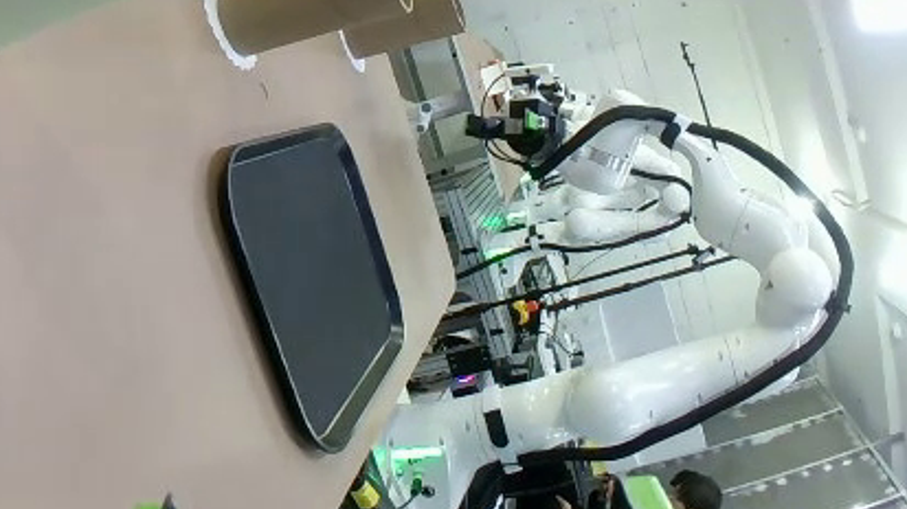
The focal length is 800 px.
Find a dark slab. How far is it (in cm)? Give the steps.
Location: (306, 279)
Edge pixels: (270, 139), (362, 413)
Span in the image = sqrt((362 - 270)^2 + (413 - 139)^2) = 289 px
True span ≈ 27.8 cm
Distance = focal length * true span / span in the image = 800 * 27.8 / 289 = 77.0 cm
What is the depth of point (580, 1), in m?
5.008
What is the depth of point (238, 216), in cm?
62.3
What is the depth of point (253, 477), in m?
0.532
